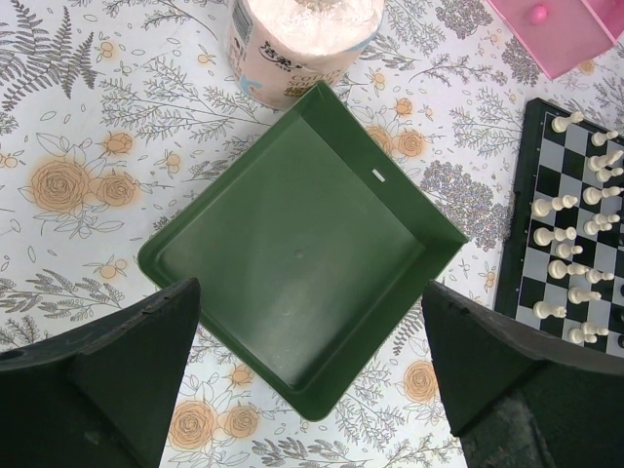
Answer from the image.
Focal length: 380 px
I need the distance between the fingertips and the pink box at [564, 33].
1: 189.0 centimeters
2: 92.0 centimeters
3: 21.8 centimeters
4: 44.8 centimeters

4

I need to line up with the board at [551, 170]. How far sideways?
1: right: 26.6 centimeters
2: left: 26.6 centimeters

1

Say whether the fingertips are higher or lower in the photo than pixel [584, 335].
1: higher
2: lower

1

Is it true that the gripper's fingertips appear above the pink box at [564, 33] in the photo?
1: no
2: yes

1

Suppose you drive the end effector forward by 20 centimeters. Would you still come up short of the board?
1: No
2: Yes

2

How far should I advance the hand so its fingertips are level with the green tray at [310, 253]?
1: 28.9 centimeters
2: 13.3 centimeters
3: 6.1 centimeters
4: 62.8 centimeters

2

